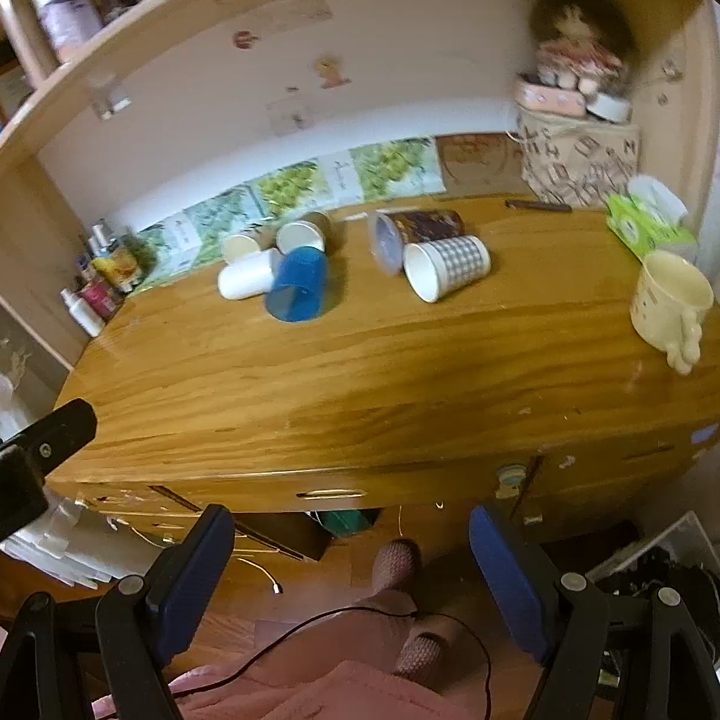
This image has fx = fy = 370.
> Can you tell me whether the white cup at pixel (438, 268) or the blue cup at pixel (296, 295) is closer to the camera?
white cup
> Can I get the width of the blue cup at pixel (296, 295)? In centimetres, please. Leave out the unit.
6.3
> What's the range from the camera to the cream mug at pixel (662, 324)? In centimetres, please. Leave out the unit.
27.4
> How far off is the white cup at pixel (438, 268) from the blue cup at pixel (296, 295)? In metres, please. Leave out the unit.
0.178
